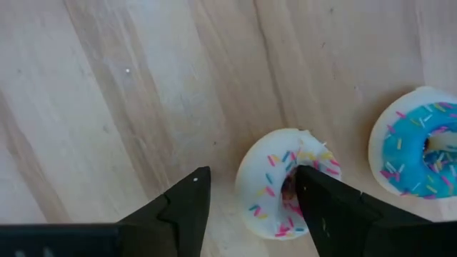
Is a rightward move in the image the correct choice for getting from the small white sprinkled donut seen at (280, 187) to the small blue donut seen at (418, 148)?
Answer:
Yes
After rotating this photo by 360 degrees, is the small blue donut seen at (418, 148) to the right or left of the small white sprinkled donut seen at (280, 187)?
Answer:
Right
